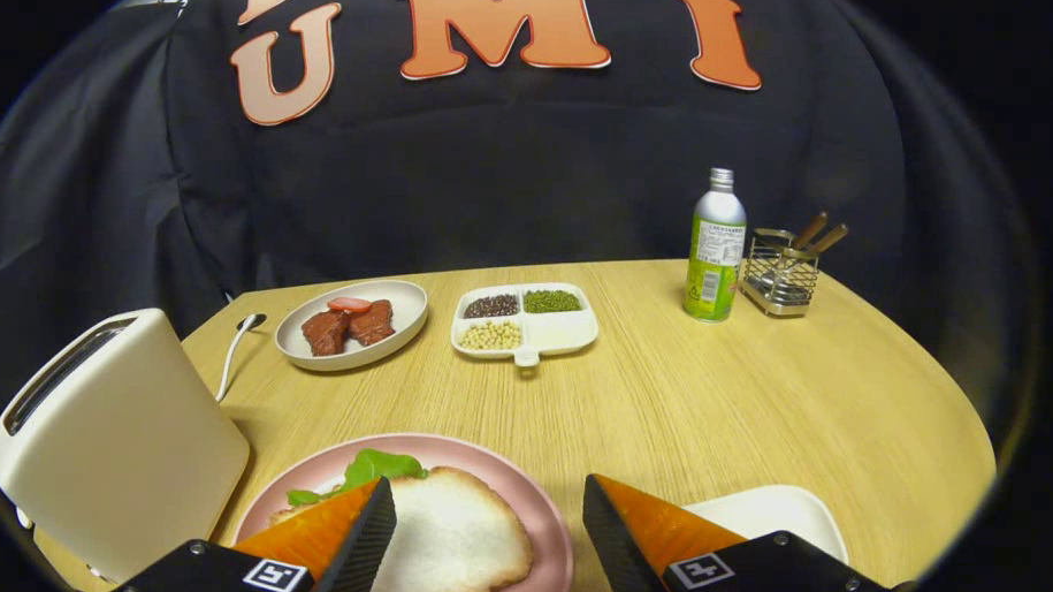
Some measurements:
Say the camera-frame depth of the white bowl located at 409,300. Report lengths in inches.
21.0 inches
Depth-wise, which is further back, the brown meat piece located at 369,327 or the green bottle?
the brown meat piece
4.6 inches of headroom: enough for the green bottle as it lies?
no
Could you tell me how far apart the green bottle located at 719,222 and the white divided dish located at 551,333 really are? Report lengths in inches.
9.5 inches
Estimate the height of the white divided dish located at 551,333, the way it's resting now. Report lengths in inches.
0.6 inches
